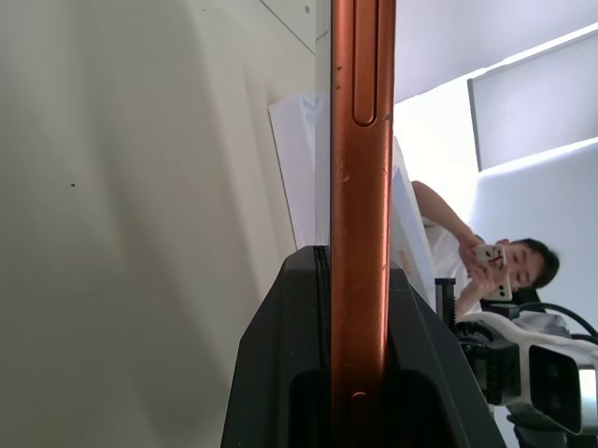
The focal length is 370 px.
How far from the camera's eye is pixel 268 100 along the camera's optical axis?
226 mm

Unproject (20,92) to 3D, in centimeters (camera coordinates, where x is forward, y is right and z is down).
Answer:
(9.3, -7.1, -3.4)

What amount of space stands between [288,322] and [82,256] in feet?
0.21

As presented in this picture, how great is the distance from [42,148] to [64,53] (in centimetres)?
3.4

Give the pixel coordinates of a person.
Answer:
(519, 265)

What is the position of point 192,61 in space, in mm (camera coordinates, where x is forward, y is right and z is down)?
(166, -48, -75)

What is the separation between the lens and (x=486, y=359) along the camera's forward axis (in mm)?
245

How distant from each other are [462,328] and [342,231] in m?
0.26

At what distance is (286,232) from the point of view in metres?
0.20

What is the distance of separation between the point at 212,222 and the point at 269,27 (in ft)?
0.59

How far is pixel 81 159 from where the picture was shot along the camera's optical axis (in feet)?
0.34

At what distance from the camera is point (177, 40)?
0.524 ft

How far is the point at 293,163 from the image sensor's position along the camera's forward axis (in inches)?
9.04

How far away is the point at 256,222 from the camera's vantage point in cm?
17.7

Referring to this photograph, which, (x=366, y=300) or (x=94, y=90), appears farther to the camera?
(x=94, y=90)

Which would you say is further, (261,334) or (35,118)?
(35,118)

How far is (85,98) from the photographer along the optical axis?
0.361 ft

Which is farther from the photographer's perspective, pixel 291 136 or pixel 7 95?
pixel 291 136
